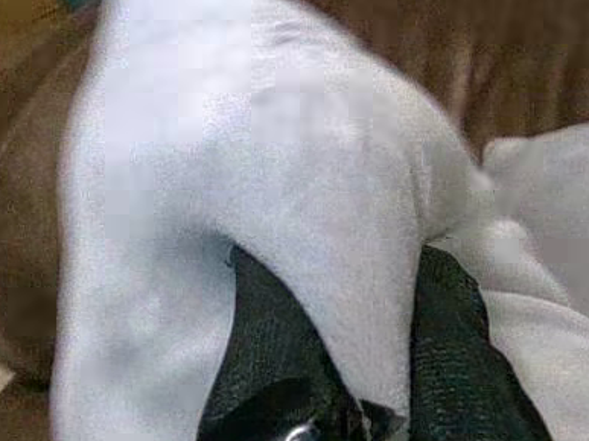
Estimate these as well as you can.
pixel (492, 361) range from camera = 6 centimetres
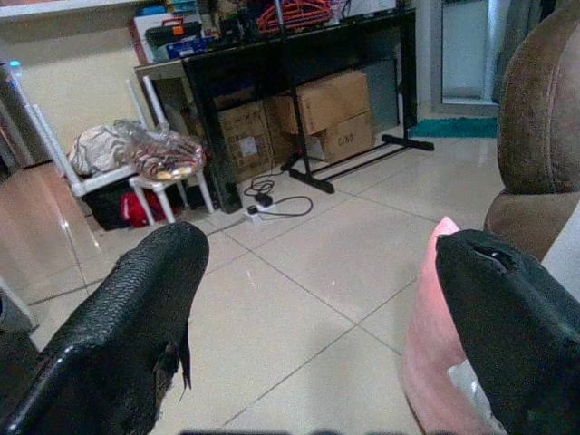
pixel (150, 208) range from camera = 169 centimetres
